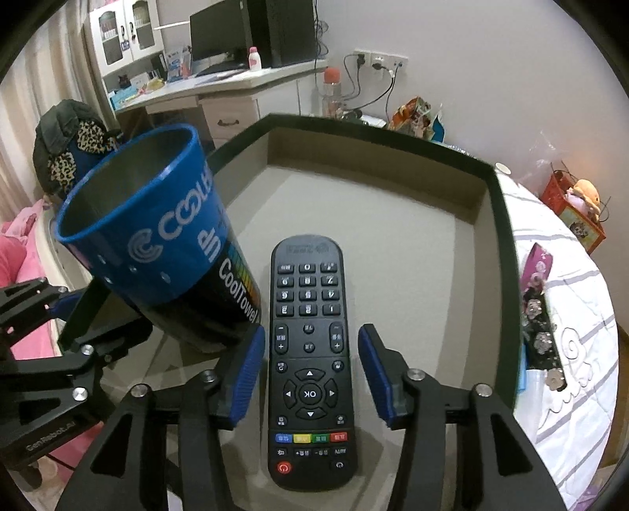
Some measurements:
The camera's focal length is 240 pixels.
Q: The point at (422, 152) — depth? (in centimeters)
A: about 18.2 centimeters
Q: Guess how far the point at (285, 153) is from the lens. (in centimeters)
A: about 23.9 centimeters
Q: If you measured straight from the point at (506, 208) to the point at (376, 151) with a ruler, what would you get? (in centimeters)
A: about 12.7 centimeters
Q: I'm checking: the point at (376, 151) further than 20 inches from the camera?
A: nope
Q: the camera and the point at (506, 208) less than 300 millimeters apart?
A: yep
